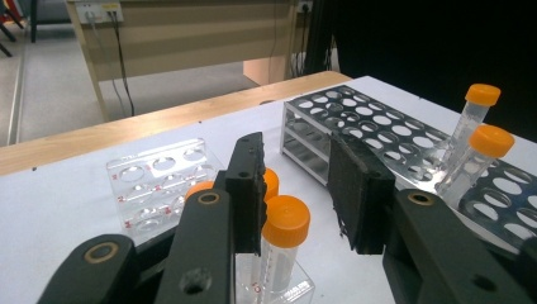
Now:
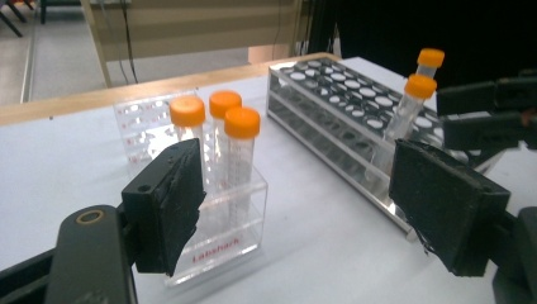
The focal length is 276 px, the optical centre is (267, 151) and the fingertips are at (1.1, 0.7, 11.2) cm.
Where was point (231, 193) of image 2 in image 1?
[275, 302]
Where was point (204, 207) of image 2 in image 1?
out of view
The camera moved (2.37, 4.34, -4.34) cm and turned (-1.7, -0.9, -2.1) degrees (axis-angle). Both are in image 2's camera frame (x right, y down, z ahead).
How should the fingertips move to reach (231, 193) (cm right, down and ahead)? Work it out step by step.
Same point in image 1: (275, 302)
Lens distortion: small
Without the rotation = (275, 302) rotated by (1.7, 0.9, 2.1) degrees = (274, 292)
Shift in y = 292 - 193 = 99 px
Pixels from centre = 292 - 151 = 141 px
Depth = (focal length * move down - pixels from centre * move ahead) / shift = (276 * 4.34 - 141 * (-4.34)) / 99 = (1197.84 - (-611.94)) / 99 = 1809.78 / 99 = 18.3 cm
Right of the camera = (x - centre x) * depth / focal length = (231 - 267) * 18.3 / 276 = -2.4 cm
Down from the camera = (y - centre y) * depth / focal length = (193 - 151) * 18.3 / 276 = 2.8 cm
From the fingertips = (right, down, depth) - fingertips = (-2.4, 2.8, 18.3) - (1.1, 0.7, 11.2) = (-3.5, 2.1, 7.1) cm
Is that point where the fingertips would close? no
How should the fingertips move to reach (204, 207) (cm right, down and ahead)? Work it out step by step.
Same point in image 1: out of view, so can't triangulate
Depth by eye ≈ 16.9 cm
Right of the camera = (x - centre x) * depth / focal length = (204 - 267) * 16.9 / 276 = -3.9 cm
Down from the camera = (y - centre y) * depth / focal length = (207 - 151) * 16.9 / 276 = 3.4 cm
From the fingertips = (right, down, depth) - fingertips = (-3.9, 3.4, 16.9) - (1.1, 0.7, 11.2) = (-5.0, 2.7, 5.7) cm
Is that point where the fingertips would close? no
